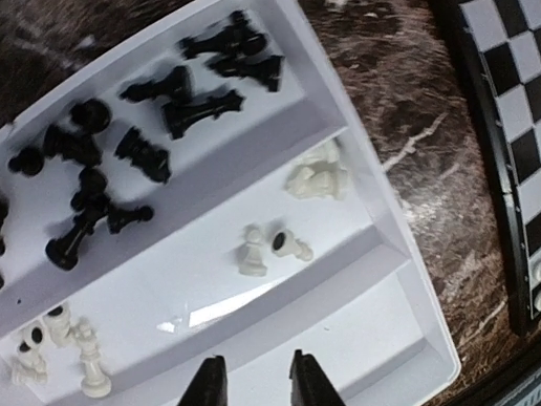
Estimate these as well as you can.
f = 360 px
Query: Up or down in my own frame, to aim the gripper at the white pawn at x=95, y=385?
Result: down
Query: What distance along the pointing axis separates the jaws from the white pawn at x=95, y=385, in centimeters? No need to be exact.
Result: 6 centimeters
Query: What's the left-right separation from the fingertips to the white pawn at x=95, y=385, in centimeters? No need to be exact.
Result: left by 10 centimeters
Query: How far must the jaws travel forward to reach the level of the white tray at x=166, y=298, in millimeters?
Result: 86 millimeters
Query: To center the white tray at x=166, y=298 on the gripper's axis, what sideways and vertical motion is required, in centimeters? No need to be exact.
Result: left by 5 centimeters, down by 5 centimeters
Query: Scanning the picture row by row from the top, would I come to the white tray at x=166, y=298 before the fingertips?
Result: yes
